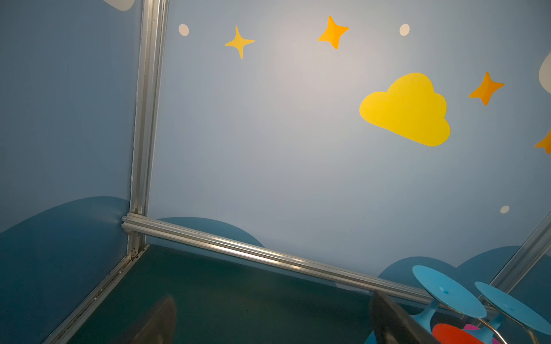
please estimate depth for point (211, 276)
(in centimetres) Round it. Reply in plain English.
The z-distance from the camera to point (211, 276) is 51 centimetres.
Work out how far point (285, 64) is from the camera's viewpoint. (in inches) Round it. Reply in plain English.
In this image, the depth of point (285, 64) is roughly 17 inches.
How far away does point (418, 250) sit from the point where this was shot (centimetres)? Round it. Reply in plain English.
The z-distance from the camera to point (418, 250) is 62 centimetres.
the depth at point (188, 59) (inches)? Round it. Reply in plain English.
The estimated depth of point (188, 59) from the camera is 16 inches.
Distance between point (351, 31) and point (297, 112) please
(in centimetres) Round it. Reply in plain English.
In the real scene, point (351, 31) and point (297, 112) are separated by 18 centimetres, point to point.
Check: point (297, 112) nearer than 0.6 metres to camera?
Yes
